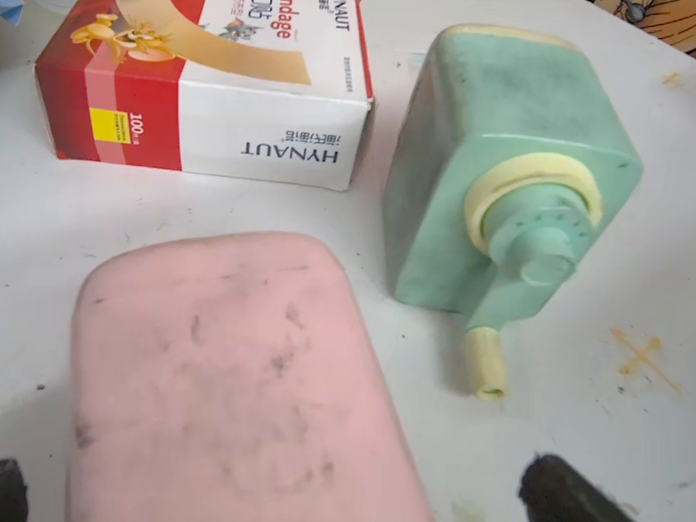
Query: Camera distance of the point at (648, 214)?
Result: 26.3 centimeters
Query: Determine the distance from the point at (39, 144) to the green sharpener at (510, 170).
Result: 19.7 centimeters
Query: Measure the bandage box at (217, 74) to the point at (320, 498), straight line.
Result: 16.3 centimeters
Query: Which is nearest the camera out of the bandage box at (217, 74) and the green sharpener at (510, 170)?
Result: The green sharpener
